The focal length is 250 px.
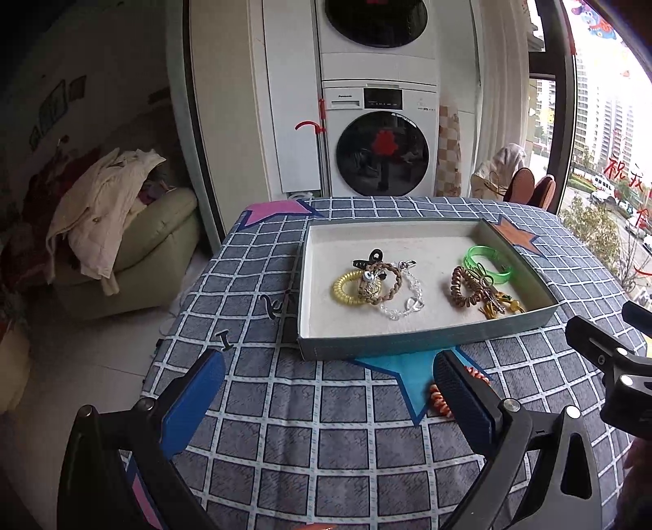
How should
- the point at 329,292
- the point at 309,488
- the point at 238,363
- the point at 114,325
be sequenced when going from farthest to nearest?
the point at 114,325 → the point at 329,292 → the point at 238,363 → the point at 309,488

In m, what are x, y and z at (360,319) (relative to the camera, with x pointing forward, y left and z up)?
(0.254, -0.032, -0.041)

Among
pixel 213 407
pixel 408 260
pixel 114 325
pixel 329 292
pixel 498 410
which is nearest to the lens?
pixel 498 410

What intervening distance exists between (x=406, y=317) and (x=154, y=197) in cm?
111.0

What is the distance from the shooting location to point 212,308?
0.945 feet

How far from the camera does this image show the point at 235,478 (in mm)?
136

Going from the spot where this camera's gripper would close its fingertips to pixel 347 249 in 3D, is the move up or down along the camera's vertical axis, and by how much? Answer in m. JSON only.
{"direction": "up", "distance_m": 0.077}

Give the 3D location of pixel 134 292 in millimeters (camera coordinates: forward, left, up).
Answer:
(831, 820, -59)

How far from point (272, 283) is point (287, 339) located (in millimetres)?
95

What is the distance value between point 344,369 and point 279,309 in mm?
103

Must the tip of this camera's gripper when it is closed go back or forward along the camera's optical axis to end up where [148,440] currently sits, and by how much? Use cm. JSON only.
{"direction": "back", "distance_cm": 8.4}

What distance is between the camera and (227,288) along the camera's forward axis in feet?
1.029

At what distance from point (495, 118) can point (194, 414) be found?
1428 mm

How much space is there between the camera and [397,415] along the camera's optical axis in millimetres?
174

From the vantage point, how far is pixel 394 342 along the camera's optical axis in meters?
0.204

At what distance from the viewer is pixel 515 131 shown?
790mm

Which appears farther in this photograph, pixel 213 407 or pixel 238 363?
pixel 238 363

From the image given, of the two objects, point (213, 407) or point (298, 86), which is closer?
point (213, 407)

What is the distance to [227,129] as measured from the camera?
0.829 meters

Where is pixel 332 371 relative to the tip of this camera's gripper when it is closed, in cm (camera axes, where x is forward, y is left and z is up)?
(8.2, -0.3, -4.7)

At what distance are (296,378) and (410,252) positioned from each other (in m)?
0.232

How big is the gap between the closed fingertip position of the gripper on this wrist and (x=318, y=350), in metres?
0.084

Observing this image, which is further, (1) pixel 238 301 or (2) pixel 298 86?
(2) pixel 298 86

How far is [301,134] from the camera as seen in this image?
1.125 metres

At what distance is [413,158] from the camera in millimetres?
1165

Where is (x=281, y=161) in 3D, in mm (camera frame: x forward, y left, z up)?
(1216, 252, 624)

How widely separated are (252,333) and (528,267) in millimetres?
349
